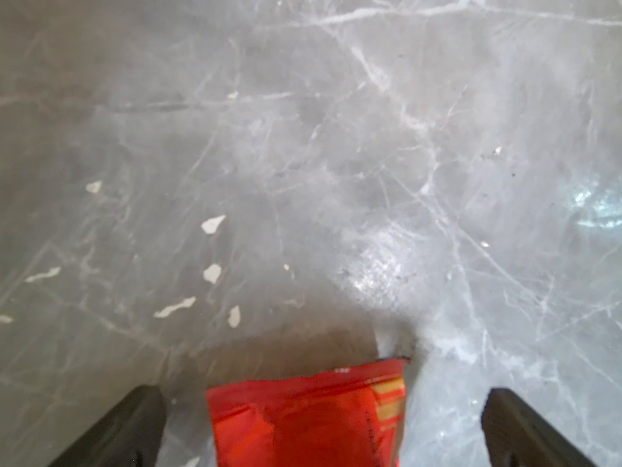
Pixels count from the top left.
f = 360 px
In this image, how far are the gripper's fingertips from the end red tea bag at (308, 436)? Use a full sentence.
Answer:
The Euclidean distance from the gripper fingertips to the end red tea bag at (308, 436) is 0.7 cm.
